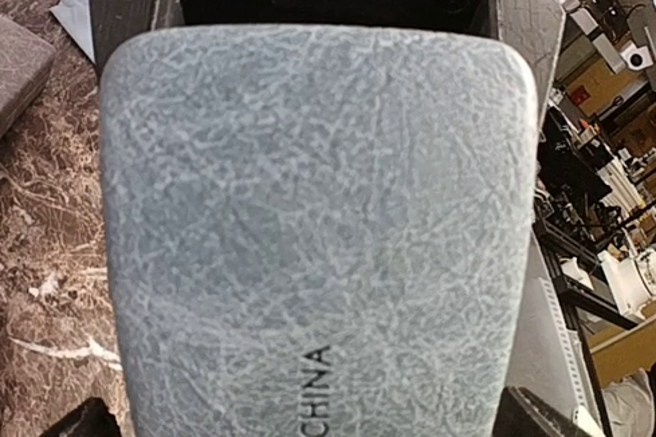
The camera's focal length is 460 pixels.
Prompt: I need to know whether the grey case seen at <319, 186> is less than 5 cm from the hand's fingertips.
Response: No.

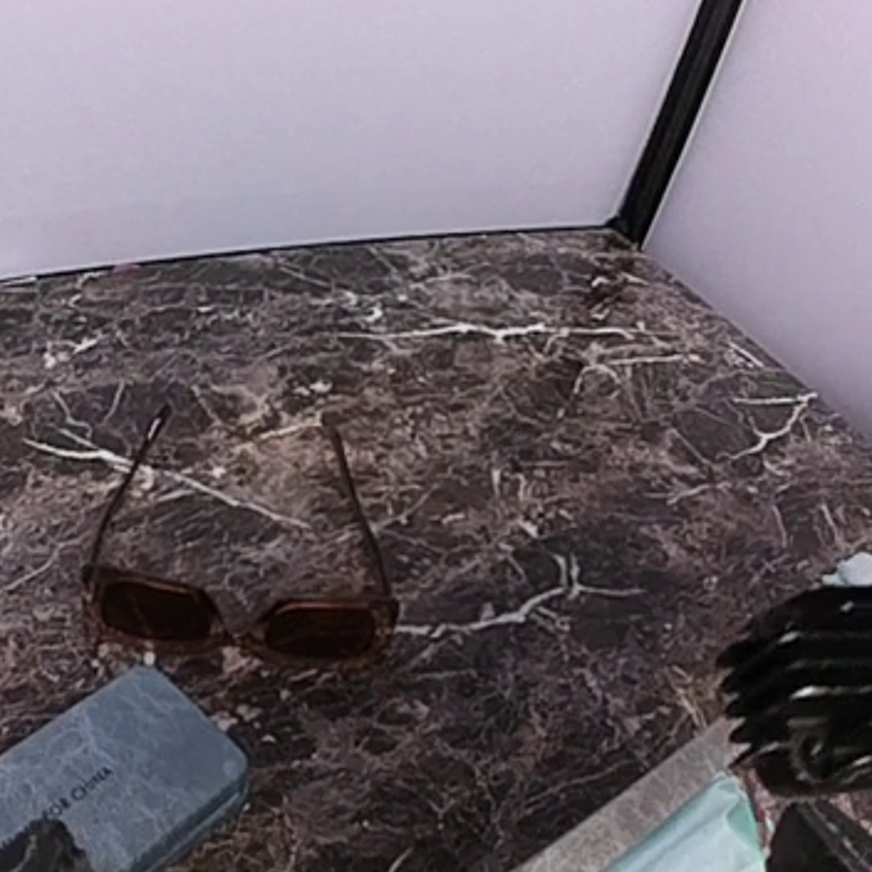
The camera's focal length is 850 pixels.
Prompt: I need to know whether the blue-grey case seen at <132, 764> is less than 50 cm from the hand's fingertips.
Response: Yes.

